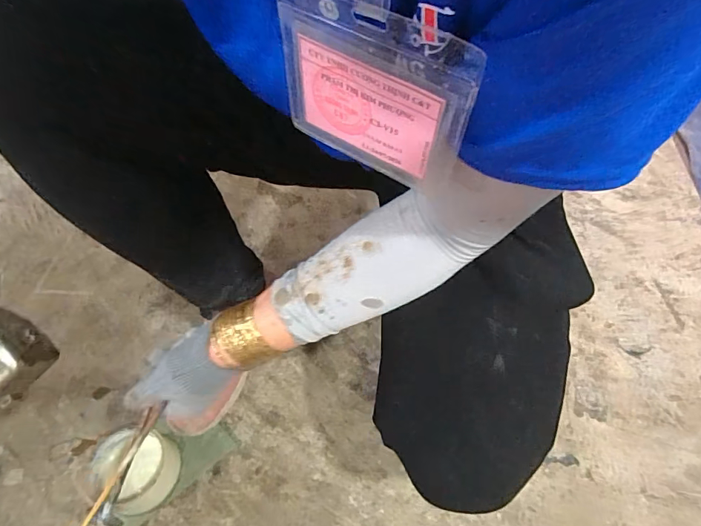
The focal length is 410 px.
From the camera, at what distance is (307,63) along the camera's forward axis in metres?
0.20

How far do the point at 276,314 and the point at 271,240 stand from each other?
41.9 centimetres

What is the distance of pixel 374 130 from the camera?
21.0 cm

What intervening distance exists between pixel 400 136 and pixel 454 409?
22.4 cm

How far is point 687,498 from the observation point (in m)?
0.47

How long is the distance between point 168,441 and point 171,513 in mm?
78

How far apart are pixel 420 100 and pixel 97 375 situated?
61.4 centimetres

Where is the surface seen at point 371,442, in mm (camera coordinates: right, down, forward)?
(28, 228, 527)

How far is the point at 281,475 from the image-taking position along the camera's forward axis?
0.51m

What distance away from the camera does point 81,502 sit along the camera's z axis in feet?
1.63

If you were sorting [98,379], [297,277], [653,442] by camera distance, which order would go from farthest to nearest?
[98,379]
[653,442]
[297,277]

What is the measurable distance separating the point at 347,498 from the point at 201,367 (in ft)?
0.89

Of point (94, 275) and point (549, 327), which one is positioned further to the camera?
point (94, 275)

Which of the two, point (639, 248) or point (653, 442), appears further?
point (639, 248)

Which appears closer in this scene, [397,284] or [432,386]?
[397,284]

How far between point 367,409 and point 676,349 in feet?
1.54

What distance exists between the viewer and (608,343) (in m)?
0.59

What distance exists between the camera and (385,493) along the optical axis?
49.1cm

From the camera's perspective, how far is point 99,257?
72.5cm

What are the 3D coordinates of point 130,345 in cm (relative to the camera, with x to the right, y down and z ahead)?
(-31.7, 12.0, 62.7)

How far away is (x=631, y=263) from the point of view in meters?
0.68

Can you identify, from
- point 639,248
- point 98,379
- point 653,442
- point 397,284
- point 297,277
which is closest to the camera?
point 397,284

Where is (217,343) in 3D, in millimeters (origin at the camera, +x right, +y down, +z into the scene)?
(-105, 65, 340)
